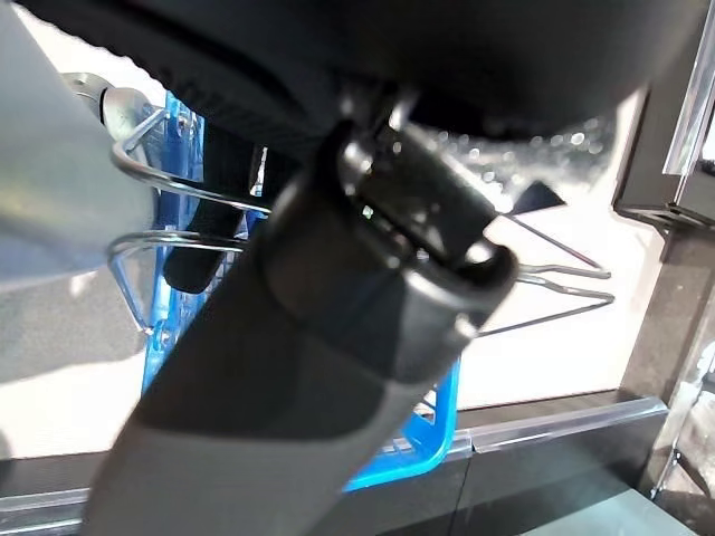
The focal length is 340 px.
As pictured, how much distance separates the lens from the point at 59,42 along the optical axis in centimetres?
39.4

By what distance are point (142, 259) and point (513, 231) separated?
72.3 centimetres

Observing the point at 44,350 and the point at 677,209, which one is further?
the point at 677,209

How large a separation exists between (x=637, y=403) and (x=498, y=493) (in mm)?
608

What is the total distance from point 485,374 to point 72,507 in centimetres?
81.1

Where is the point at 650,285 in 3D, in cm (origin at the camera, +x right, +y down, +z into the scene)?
(95.8, 0.4, 109.7)

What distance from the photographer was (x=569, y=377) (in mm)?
1024

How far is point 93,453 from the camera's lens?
0.513m

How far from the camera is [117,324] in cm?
48.9

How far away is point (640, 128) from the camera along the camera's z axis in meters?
0.862

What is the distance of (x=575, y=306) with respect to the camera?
0.946 metres

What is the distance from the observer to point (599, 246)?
92.6cm

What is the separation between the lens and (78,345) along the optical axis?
1.557 ft

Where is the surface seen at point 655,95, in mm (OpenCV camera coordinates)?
(745, -474, 831)

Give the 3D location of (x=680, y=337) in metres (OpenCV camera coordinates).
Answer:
(1.009, 0.168, 1.041)

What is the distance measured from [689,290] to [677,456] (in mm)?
589

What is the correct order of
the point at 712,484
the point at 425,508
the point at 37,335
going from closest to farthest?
the point at 37,335
the point at 425,508
the point at 712,484

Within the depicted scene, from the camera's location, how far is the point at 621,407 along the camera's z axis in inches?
38.79

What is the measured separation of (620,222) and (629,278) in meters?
0.204

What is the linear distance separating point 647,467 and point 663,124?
1064mm

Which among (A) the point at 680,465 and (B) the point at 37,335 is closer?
(B) the point at 37,335

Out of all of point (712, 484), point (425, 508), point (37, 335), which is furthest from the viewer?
point (712, 484)
